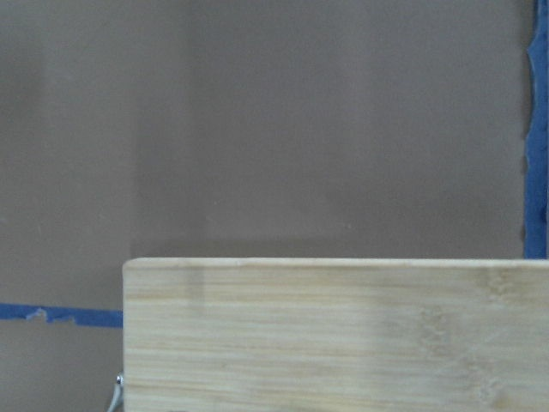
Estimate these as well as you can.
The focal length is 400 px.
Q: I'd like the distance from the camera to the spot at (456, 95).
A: 7.8 inches
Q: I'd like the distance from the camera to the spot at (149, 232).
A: 9.1 inches
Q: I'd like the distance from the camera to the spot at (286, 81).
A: 8.4 inches
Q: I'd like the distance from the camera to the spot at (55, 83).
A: 9.4 inches
